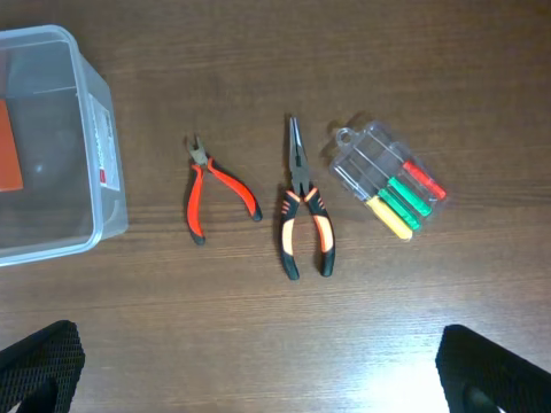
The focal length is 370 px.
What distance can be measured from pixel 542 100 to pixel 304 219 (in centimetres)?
29.1

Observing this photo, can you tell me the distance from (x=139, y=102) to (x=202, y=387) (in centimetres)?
31.0

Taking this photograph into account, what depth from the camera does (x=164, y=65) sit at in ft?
1.299

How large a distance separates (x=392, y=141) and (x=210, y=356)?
0.978 ft

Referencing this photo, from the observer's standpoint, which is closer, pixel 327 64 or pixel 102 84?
pixel 102 84

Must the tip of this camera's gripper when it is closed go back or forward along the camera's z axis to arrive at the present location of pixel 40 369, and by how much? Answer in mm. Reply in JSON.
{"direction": "back", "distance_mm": 19}

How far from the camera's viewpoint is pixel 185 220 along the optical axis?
15.44 inches

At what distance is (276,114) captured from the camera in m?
0.400

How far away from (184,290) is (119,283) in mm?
69

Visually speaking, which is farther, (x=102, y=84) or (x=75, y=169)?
(x=75, y=169)

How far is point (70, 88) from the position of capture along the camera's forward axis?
38.9 centimetres

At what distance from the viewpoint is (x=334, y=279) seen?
0.398 meters

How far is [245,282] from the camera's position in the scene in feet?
1.291

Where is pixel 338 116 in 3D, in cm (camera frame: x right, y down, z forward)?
(6.7, -9.7, 40.3)

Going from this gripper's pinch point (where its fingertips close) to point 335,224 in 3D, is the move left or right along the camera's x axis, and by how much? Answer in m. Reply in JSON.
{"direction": "right", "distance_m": 0.068}

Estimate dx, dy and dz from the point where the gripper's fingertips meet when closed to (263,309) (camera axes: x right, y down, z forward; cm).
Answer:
(-0.9, 7.4, 29.9)

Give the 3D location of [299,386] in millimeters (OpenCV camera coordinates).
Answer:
(25, 190, 394)

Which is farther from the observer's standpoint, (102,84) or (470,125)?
(470,125)

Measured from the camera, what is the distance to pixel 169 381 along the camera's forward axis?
15.26 inches

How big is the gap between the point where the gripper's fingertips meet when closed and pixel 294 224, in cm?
30.4

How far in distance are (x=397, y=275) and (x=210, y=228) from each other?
20.5 centimetres

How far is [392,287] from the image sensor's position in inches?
15.78

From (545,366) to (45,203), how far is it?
22.10 inches

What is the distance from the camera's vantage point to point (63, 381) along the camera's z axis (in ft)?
0.280

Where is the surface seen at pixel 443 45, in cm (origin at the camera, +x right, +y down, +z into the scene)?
(18.3, -17.6, 41.1)
